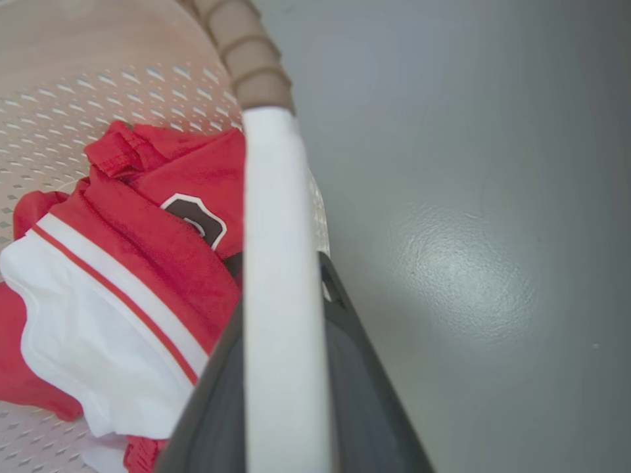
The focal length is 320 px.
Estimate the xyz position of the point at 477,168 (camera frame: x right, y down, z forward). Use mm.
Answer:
(84, -35, 176)

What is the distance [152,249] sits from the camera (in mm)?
154

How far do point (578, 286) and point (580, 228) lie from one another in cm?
3.2

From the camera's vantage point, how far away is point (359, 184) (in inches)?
7.58

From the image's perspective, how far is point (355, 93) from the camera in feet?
0.630

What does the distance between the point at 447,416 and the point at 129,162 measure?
21.8cm

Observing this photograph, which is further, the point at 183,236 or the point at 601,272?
the point at 601,272

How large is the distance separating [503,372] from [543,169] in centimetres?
11.0

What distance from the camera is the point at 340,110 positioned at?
194 millimetres

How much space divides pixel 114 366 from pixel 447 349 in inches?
6.89

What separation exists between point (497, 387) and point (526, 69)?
0.549 feet

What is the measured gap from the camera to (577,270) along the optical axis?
18.5cm

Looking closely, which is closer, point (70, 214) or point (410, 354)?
point (70, 214)

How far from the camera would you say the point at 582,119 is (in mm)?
178

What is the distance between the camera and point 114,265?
0.145 meters

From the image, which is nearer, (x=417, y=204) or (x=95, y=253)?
(x=95, y=253)

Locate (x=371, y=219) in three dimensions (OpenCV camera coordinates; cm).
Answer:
(3.2, -1.0, 19.2)

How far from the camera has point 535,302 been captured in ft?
0.613

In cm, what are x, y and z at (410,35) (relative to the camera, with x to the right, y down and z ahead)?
(5.4, -11.5, 18.7)

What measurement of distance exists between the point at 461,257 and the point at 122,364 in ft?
0.597

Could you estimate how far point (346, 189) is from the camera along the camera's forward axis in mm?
197
